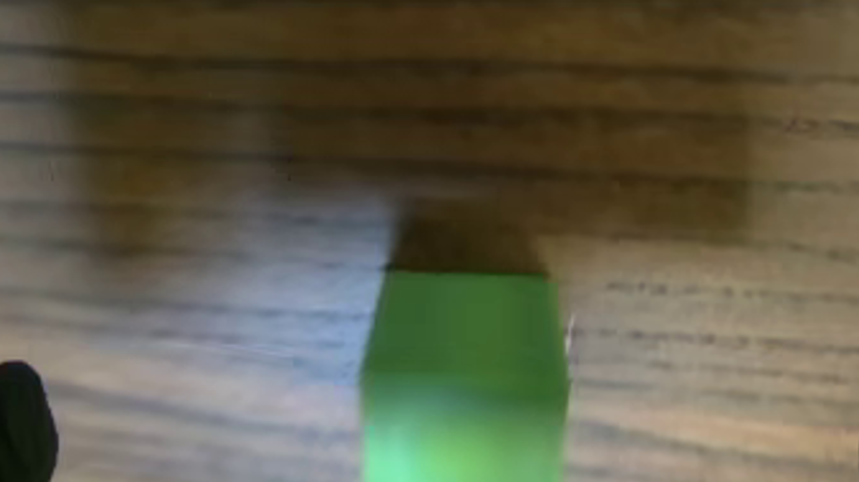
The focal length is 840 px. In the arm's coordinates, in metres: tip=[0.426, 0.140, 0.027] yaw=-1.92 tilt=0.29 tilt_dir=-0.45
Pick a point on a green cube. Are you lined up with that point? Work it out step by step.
Green cube: pixel (462, 401)
Going straight down, the gripper lands at: (471, 261)
Error right in the picture ~ -0.001 m
Error up in the picture ~ -0.011 m
Picture right, in the arm's axes = (cos(yaw), sin(yaw)) = (cos(-1.92), sin(-1.92)) = (-0.342, -0.940)
Picture up, in the arm's axes = (-sin(yaw), cos(yaw)) = (0.940, -0.342)
Move = error right * picture right + error up * picture up = -0.001 * (-0.342, -0.940) + (-0.011) * (0.940, -0.342) = (-0.010, 0.005) m
New position = tip + move = (0.426, 0.140) + (-0.010, 0.005) = (0.416, 0.145) m
Distance to move = sqrt((-0.010)**2 + 0.005**2) = 0.011 m
Lined up (within 0.02 m)? 0.011 < 0.02, so yes
